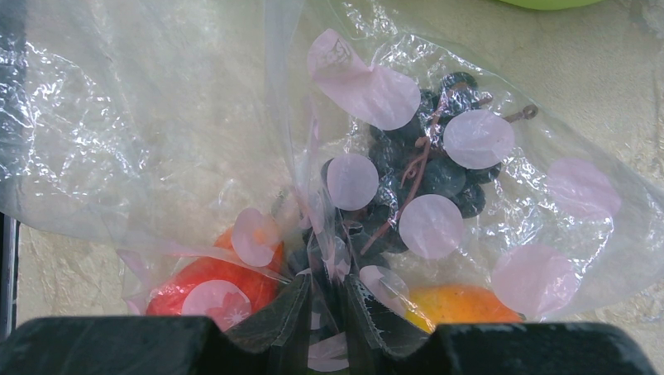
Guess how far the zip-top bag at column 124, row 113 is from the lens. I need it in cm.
20.3cm

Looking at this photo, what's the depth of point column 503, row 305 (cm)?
13.0cm

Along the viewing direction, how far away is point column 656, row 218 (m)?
0.127m

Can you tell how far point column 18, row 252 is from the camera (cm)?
19.8cm

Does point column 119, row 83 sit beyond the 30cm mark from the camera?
nope

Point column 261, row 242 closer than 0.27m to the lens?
yep

